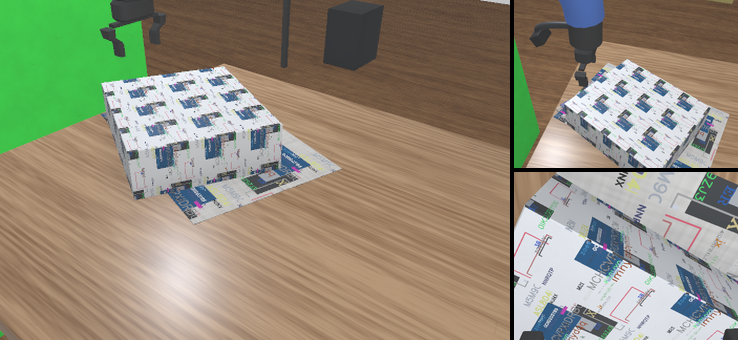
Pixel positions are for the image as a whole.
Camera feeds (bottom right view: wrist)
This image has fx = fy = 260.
Query: Checking: how far is the box seen at (x=610, y=306) from my camera right now in m? Return JSON.
Result: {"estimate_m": 0.164}
Query: Camera-wise, the spot at (x=723, y=298) or the spot at (x=729, y=272), which is closer? Return JSON.
Result: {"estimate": "spot at (x=723, y=298)"}
Query: Compared to the spot at (x=618, y=305), how much farther from the lens is the spot at (x=577, y=173) in m? Return JSON.
Result: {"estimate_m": 0.034}
Query: Depth of the spot at (x=589, y=234) from the viewer in m? Return JSON.
Result: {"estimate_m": 0.146}
